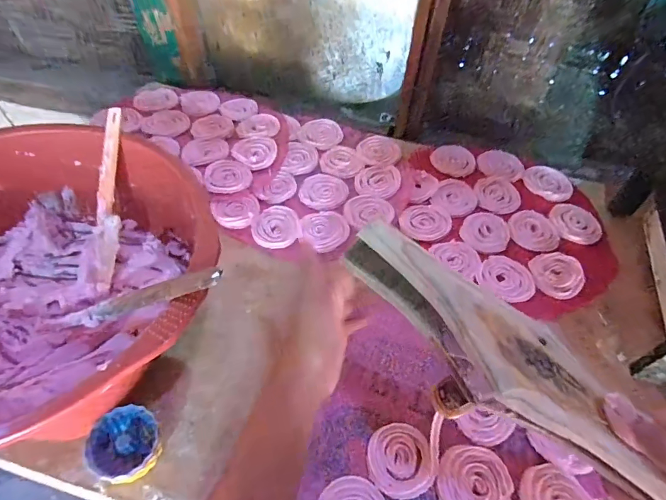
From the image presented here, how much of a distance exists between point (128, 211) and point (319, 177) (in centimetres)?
29.3

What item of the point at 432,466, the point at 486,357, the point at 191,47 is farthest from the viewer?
the point at 191,47

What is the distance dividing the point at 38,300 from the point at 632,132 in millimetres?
1057

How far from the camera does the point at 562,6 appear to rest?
0.70 m

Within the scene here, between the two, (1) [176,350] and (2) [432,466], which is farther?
(1) [176,350]

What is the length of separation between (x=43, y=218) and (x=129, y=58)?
676mm

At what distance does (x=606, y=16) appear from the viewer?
696 mm

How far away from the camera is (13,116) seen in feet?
3.50

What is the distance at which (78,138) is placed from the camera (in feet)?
1.64

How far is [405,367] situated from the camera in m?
0.48

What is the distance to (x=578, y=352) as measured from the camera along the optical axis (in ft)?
1.60

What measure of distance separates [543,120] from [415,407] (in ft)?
2.30

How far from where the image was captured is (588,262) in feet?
1.94

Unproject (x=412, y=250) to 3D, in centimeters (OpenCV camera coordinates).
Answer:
(5.9, 0.0, 29.4)

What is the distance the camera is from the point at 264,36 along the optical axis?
0.83m

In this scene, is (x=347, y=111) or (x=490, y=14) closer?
(x=490, y=14)

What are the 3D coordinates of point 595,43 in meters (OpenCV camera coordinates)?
(0.485, -0.381, 0.732)

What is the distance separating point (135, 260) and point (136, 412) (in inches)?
7.67

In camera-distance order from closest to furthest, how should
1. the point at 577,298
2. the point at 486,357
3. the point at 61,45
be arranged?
the point at 486,357 → the point at 577,298 → the point at 61,45

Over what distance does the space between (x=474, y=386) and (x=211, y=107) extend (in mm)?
697

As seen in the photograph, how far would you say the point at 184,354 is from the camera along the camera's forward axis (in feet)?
1.52

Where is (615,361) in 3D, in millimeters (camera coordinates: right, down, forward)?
(352, 138, 493)
